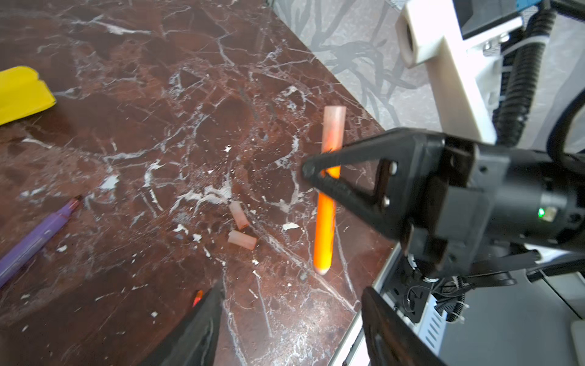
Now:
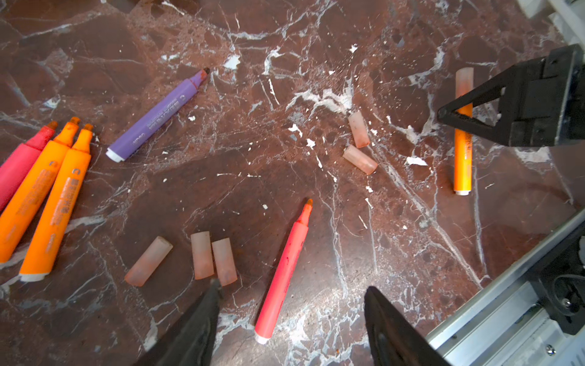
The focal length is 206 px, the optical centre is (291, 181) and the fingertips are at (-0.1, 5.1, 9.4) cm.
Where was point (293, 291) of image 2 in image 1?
out of view
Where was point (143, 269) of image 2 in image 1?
out of view
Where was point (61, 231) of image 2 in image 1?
out of view
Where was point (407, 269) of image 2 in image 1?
[297, 321]
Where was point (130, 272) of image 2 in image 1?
out of view
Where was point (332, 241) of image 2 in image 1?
[226, 322]
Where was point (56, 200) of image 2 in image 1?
out of view
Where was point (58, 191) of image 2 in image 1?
out of view
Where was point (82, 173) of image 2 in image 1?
out of view
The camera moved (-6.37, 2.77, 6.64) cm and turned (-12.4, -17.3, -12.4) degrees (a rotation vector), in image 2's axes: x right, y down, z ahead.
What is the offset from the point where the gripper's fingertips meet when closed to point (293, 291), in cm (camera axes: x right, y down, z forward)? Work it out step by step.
In image 1: out of view, so can't triangulate
Estimated depth ≈ 19.6 cm
Right of the camera ≈ 0.2 cm
Down from the camera ≈ 9.7 cm
From the fingertips = (right, down, depth) − fingertips = (0.2, 9.7, 19.6) − (-0.1, 5.1, 9.4) = (0.3, 4.6, 10.2) cm
If I closed now, would that point be between the fingertips? no
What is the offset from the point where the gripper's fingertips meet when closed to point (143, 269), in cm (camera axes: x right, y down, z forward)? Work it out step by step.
In image 1: out of view, so can't triangulate
Estimated depth ≈ 16.8 cm
Right of the camera ≈ -12.1 cm
Down from the camera ≈ 6.7 cm
From the fingertips = (right, down, depth) − fingertips = (-12.1, 6.7, 16.8) − (-0.1, 5.1, 9.4) = (-12.0, 1.6, 7.4) cm
If I closed now, would that point be between the fingertips? no
